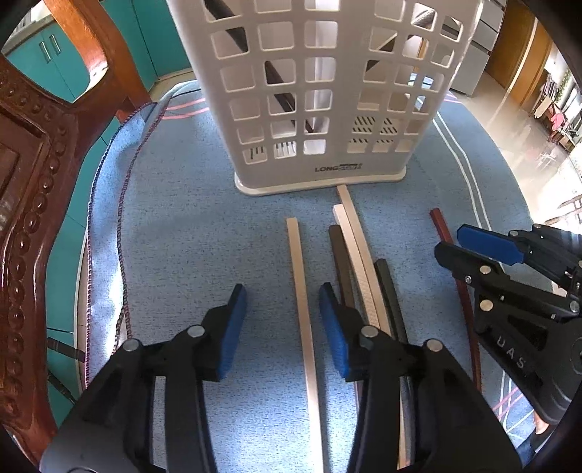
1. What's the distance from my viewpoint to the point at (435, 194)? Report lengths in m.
Looks like 0.153 m.
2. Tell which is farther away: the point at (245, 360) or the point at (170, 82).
The point at (170, 82), it's more distant.
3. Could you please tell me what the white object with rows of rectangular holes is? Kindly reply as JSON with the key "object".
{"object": "plastic basket"}
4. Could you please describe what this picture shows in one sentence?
A black robotic gripper reaches over several light and dark sticks lying on a blue-grey fabric surface, next to a white plastic basket with rectangular holes.
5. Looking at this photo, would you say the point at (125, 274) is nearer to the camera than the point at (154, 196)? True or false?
true
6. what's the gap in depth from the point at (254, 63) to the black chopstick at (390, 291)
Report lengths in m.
by 0.052 m
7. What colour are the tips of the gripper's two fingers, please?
Dark blue
